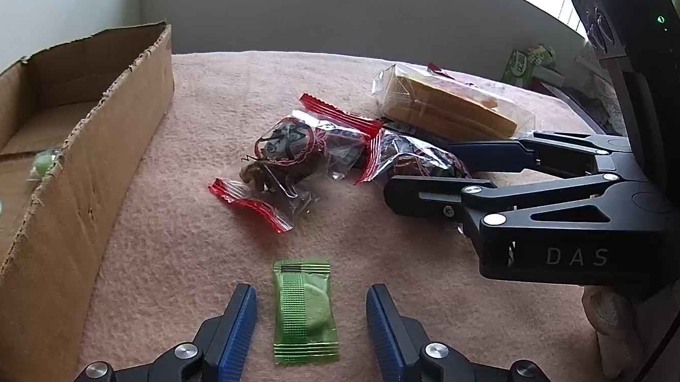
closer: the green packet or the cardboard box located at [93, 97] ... The green packet.
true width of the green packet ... 0.9 inches.
